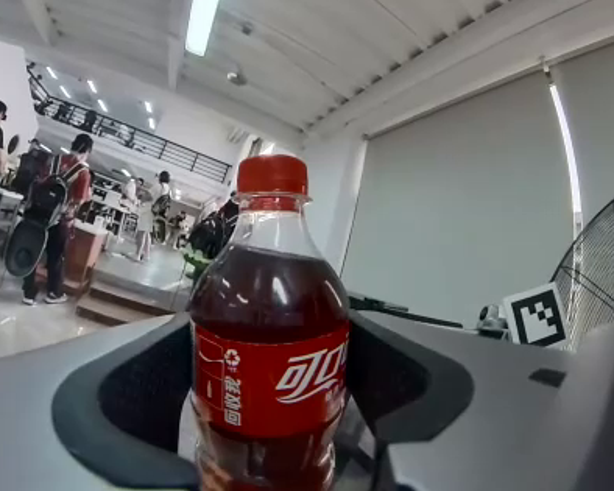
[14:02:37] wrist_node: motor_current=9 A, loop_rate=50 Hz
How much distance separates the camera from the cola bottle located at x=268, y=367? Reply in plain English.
In this image, the depth of the cola bottle located at x=268, y=367 is roughly 0.08 m.
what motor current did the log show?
9 A
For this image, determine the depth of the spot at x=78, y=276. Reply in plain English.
The spot at x=78, y=276 is at a depth of 1.71 m.
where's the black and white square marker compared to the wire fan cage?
the marker is right next to the fan cage, over on the right side.
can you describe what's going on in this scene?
a dark gripper is holding a plastic bottle of dark soda with a red cap and red label, close to the camera. behind it is a bright indoor space with a high white ceiling, a large pale shade and an upper level with a railing. a few people are standing around on the left, one of them wearing a backpack.
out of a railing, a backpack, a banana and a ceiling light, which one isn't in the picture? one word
banana
